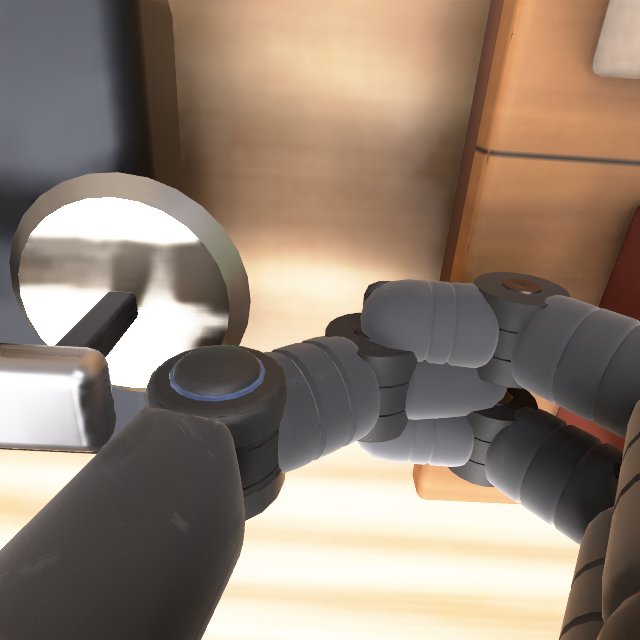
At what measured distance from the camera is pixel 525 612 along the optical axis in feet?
0.925

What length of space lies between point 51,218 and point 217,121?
0.087 m

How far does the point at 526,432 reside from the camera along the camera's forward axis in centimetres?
11.4

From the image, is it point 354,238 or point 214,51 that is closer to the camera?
point 214,51

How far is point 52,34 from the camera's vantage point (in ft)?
0.320

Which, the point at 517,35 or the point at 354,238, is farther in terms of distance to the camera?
the point at 354,238

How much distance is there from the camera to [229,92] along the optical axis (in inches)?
6.35

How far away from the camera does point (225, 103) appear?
0.163 metres

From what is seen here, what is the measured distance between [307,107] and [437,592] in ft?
0.858

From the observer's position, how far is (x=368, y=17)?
0.498ft

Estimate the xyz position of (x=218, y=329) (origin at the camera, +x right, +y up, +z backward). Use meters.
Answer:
(-0.022, -0.002, -0.106)

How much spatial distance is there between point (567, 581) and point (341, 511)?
0.138m

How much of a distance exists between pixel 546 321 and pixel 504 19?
3.19 inches

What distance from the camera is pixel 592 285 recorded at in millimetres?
147

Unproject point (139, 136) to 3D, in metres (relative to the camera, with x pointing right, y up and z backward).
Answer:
(-0.041, 0.042, -0.110)

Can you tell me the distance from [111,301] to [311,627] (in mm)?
271

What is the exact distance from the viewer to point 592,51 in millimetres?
120

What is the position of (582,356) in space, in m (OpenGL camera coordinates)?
(0.051, -0.007, -0.095)

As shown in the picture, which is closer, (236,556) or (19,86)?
(236,556)

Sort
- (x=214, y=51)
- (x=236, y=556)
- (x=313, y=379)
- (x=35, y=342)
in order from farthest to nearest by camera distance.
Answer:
1. (x=214, y=51)
2. (x=35, y=342)
3. (x=313, y=379)
4. (x=236, y=556)

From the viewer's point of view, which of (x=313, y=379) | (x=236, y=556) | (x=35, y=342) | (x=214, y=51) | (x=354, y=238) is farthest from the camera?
(x=354, y=238)

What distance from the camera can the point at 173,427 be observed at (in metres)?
0.078

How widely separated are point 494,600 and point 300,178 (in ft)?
0.848
